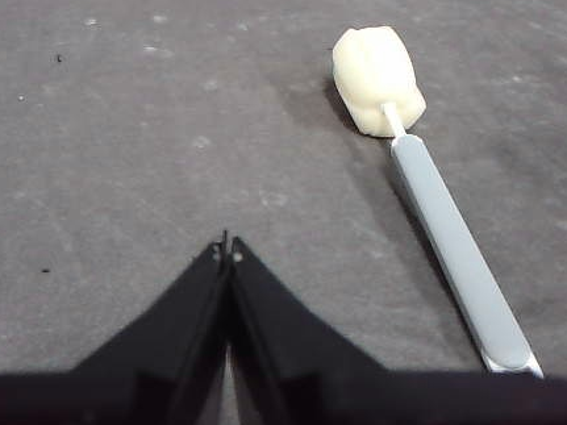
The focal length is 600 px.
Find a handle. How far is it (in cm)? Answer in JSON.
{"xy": [504, 349], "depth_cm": 24.9}
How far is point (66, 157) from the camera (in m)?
0.375
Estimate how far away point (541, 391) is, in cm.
5.5
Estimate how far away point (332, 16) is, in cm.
60.8
